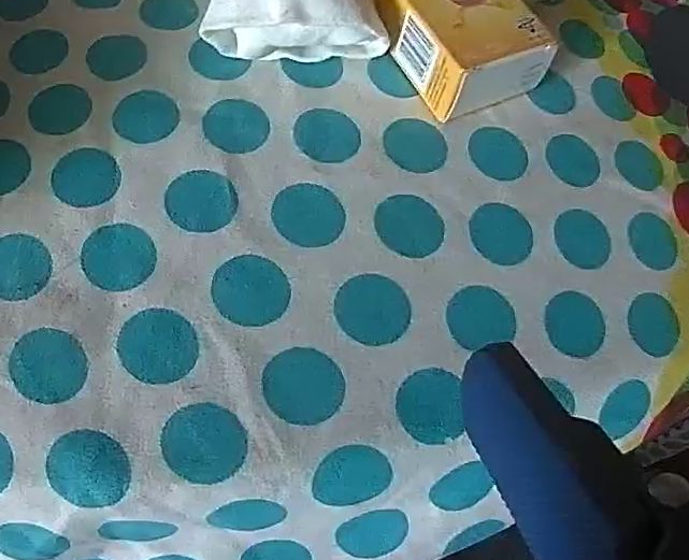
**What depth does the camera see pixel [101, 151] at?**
roughly 8.8 in

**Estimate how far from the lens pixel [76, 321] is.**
roughly 7.8 in

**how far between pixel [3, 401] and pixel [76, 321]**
roughly 1.4 in

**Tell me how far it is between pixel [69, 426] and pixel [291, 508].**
roughly 2.8 in

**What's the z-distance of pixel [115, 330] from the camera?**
roughly 7.9 in

